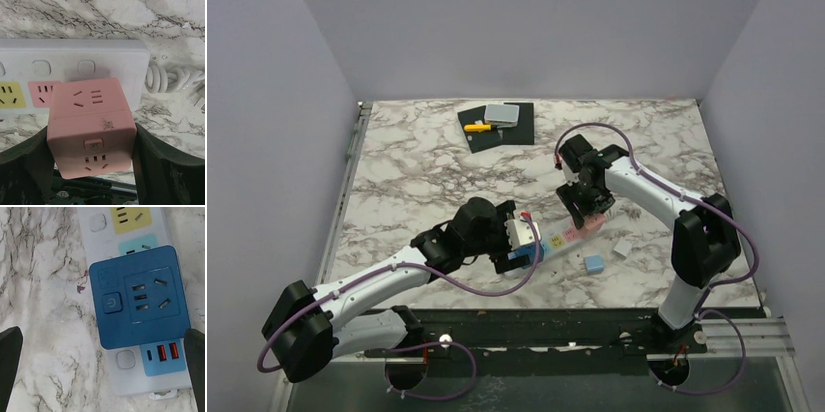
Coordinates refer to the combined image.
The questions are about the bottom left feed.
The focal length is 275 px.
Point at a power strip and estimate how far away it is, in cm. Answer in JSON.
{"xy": [99, 220], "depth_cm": 25.1}
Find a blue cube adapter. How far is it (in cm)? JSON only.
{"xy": [140, 297], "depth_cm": 17.5}
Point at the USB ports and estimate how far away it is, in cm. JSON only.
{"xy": [163, 354], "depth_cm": 22.7}
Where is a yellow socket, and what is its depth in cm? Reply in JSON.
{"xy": [128, 212], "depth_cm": 24.5}
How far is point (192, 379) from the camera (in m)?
0.134
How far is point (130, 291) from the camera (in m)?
0.177
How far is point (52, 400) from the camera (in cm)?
28.4
